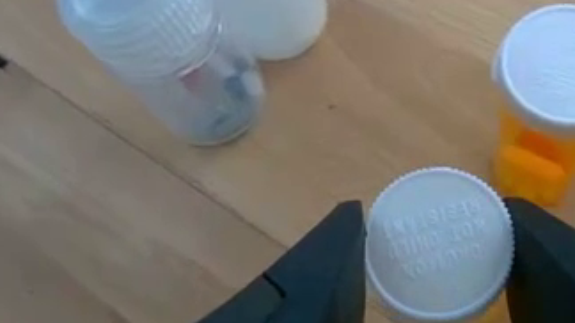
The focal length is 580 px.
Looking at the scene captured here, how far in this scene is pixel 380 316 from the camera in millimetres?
296

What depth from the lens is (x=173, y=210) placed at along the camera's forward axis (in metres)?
0.346

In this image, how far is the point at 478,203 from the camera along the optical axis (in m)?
0.094

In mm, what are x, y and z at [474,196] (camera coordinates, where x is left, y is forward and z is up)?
(-32, 95, -6)

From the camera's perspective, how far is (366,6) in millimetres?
190

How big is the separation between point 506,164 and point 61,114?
318mm

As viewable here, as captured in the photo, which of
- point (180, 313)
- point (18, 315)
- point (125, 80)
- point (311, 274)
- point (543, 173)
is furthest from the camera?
point (18, 315)

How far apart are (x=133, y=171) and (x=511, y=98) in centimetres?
29.1

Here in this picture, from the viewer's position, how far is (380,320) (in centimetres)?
29.5

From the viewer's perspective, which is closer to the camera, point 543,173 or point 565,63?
point 565,63

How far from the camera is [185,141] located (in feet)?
0.612

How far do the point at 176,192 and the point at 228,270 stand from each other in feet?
0.189

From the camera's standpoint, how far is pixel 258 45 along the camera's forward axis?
0.182m

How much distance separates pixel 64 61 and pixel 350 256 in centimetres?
16.1

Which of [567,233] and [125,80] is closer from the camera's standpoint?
[567,233]

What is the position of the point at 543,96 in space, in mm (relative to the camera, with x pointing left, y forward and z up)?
(-48, 102, 12)

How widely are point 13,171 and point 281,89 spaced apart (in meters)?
0.258

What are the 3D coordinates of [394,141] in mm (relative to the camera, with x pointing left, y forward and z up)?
(-32, 170, 6)

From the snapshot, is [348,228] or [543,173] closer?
[348,228]

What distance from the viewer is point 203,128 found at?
0.576 feet

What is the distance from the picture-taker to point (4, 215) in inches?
14.72

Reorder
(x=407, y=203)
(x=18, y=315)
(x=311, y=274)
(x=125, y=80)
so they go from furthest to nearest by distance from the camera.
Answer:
(x=18, y=315) > (x=125, y=80) > (x=407, y=203) > (x=311, y=274)

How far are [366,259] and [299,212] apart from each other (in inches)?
2.94
